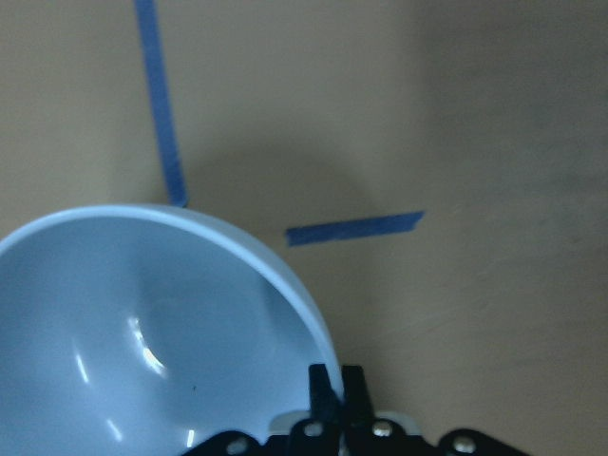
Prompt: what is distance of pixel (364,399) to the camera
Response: 131 mm

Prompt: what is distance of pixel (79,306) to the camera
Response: 173 mm

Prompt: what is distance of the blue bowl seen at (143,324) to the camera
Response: 195 mm

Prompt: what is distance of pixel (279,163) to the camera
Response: 230 mm

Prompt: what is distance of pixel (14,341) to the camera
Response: 160 mm

